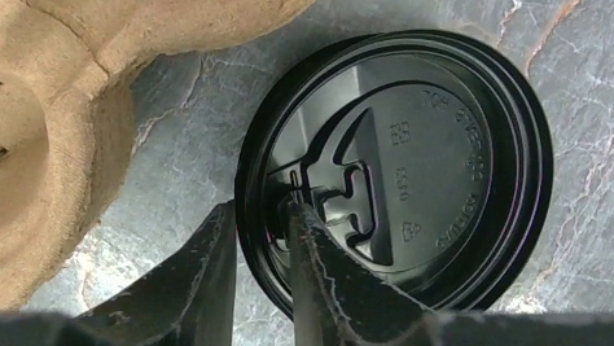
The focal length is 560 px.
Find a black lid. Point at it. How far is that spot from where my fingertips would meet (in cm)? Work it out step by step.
Where the fingertips would meet: pixel (261, 214), depth ~ 15.0 cm
Black lid: pixel (398, 128), depth ~ 16.6 cm
Forward = object depth - fingertip depth = 16.6 - 15.0 = 1.6 cm
Right of the fingertips ~ 4.0 cm
Down from the fingertips ~ -2.3 cm
Distance = sqrt(forward**2 + right**2 + down**2) = sqrt(1.6**2 + 4.0**2 + (-2.3)**2) = 4.9 cm
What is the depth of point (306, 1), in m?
0.11
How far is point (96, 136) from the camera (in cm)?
10.7
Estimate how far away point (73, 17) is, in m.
0.11
